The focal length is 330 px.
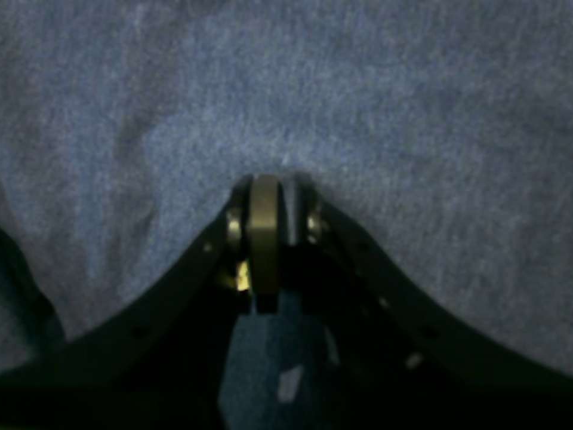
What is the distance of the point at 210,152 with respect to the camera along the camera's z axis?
144 millimetres

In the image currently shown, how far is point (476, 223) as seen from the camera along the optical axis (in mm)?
125

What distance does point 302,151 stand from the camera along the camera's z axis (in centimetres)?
13.7

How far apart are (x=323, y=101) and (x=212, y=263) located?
89mm

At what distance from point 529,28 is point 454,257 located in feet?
0.302

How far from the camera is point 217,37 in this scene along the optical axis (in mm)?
144

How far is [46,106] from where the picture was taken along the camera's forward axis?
161mm

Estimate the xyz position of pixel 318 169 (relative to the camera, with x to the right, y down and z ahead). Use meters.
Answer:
(0.013, -0.019, 0.134)

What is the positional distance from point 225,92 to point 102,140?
2.46 inches

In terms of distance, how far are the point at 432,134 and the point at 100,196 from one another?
0.150m

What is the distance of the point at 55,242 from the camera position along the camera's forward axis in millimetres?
164

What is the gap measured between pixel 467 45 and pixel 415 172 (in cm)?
5.3

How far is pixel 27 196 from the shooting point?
6.41 inches

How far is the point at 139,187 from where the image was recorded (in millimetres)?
153

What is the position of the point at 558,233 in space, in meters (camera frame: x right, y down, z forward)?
(0.105, 0.007, 0.120)

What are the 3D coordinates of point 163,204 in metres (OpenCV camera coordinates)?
(-0.055, -0.005, 0.151)

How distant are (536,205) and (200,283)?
12.7 centimetres

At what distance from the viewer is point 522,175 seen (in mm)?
122

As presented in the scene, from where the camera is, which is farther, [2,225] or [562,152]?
[2,225]

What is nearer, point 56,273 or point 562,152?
point 562,152
